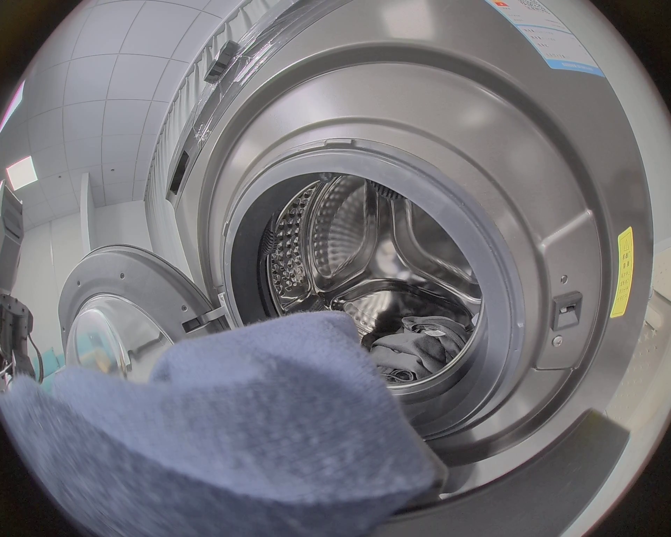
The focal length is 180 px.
> How far is the steel drum seen at (348, 230) from me, looking through this camera? Round it.
roughly 45 centimetres
> Who is nearer to the camera, point (422, 388) or point (467, 413)?
point (467, 413)
> Depth reading at point (424, 156)? Round it.
roughly 9 centimetres
> Find the distance between point (256, 258) and the camera. Round it.
roughly 25 centimetres
> Depth of point (292, 169) from the viewer? Round it.
roughly 13 centimetres
> From where this photo was taken, how far away is point (445, 296)? Round it.
roughly 37 centimetres
